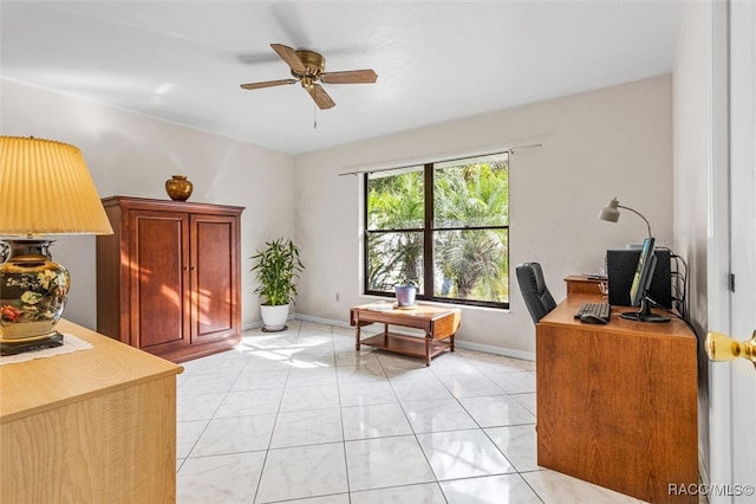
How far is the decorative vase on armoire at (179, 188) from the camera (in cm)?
351.6
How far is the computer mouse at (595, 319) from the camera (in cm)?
173.5
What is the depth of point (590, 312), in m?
1.939
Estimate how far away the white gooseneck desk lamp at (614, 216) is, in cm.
248.6
